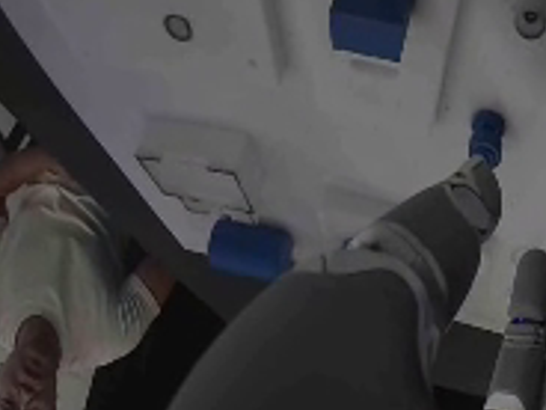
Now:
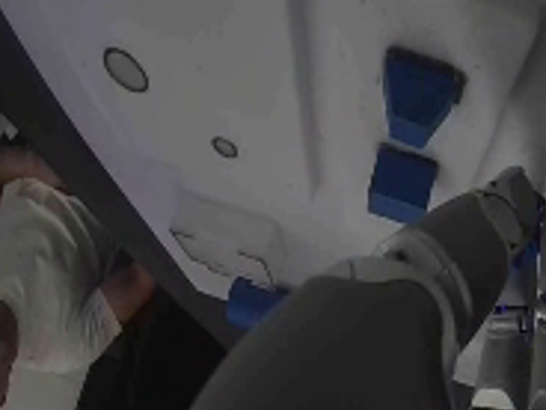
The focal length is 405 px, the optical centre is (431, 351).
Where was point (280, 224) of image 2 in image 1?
[252, 131]
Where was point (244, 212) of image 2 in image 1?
[213, 123]
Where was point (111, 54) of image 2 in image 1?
out of view
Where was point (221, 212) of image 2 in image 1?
[188, 127]
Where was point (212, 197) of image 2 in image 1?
[178, 112]
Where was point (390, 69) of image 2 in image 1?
out of view
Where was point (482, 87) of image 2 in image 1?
out of view
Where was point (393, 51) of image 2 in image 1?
out of view
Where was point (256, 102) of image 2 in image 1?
out of view
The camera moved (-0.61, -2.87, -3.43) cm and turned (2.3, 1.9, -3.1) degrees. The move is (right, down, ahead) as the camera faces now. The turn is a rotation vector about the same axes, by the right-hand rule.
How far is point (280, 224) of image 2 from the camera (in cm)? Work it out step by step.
In image 1: (252, 131)
Lens distortion: too large to triangulate
Depth by eye ≈ 21.7 cm
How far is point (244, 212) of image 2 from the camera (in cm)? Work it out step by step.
In image 1: (213, 123)
Lens distortion: too large to triangulate
Depth by eye ≈ 21.2 cm
